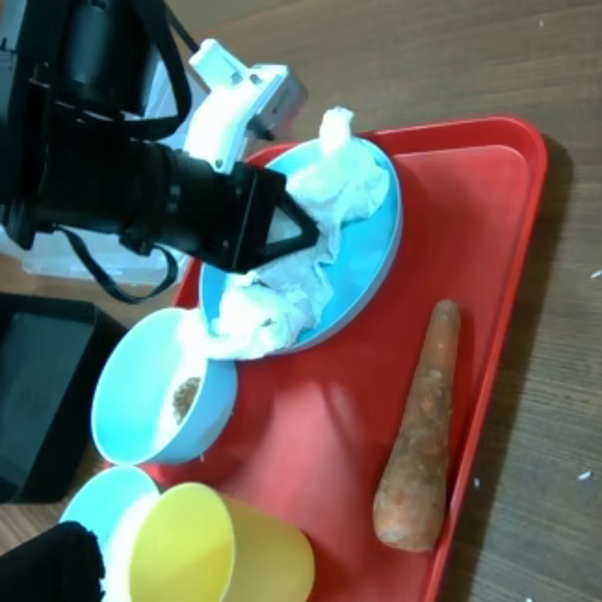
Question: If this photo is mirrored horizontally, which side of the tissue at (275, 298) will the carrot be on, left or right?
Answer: left

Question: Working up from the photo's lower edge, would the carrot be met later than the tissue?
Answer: no

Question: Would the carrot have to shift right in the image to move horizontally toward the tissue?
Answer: no

